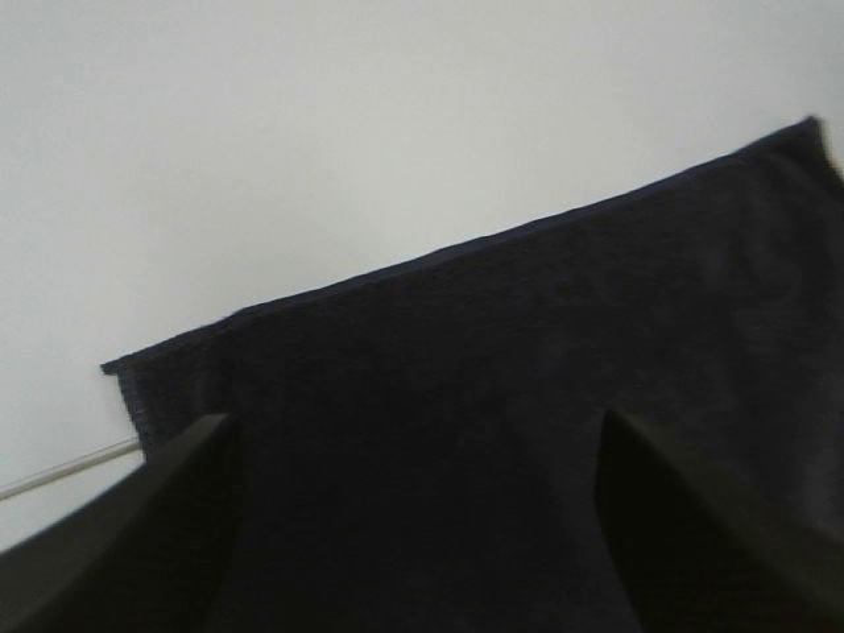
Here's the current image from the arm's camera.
### Looking at this frame, how far are the fingertips from the towel at (528, 394)?
[A] 0.172 m
[B] 0.061 m
[C] 0.122 m
[D] 0.086 m
[C]

